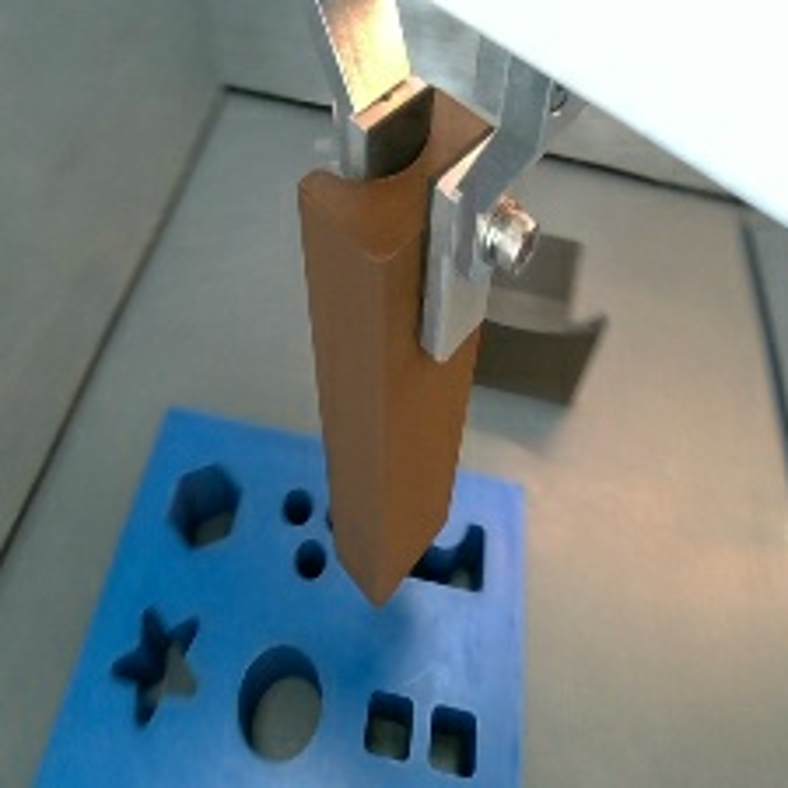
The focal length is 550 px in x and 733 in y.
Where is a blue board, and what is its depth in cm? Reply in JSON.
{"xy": [225, 565], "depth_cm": 30.9}
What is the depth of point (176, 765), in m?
0.265
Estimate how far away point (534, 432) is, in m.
0.418
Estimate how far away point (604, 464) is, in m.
0.409
